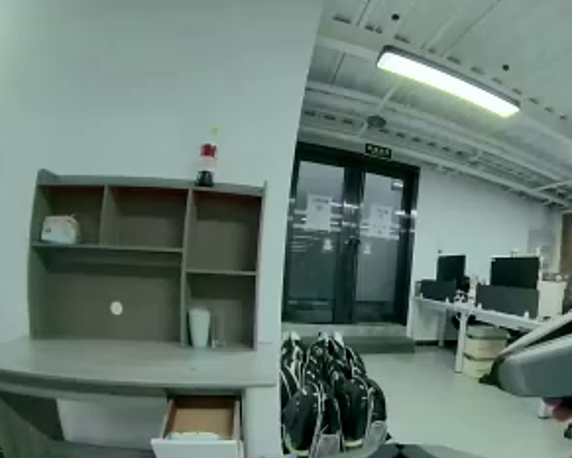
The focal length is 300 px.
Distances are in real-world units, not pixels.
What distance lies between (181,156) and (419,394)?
238.7cm

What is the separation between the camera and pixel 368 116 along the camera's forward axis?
310.3 cm

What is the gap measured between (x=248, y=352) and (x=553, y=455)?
183.6 cm

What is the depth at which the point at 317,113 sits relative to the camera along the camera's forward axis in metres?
3.765

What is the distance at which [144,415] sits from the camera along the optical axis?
3.212 ft

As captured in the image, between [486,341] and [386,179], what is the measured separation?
2.645 m

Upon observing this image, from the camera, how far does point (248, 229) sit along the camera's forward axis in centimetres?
123.1

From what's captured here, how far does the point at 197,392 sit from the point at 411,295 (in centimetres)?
366.6

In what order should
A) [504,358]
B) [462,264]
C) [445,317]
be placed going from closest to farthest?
[504,358], [462,264], [445,317]

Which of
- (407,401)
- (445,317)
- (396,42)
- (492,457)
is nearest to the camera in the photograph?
(492,457)

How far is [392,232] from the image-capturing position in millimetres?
4069

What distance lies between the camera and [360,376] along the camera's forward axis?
5.752 feet

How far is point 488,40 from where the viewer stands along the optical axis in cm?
189.9

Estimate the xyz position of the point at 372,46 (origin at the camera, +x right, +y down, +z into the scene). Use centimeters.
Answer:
(57.2, -147.1, 222.0)

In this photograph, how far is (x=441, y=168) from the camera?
4169 millimetres

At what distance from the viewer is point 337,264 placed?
12.972 ft

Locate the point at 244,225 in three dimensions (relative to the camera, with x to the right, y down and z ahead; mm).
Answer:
(-161, -16, 1234)

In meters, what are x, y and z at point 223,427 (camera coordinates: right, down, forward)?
(-0.208, 0.525, 0.736)

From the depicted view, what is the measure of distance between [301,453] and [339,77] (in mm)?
3232

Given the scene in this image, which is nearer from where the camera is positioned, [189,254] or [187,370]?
[187,370]

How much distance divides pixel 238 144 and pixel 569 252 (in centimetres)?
582.3

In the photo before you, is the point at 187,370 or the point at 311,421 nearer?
the point at 187,370

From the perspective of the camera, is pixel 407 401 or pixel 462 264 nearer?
pixel 407 401
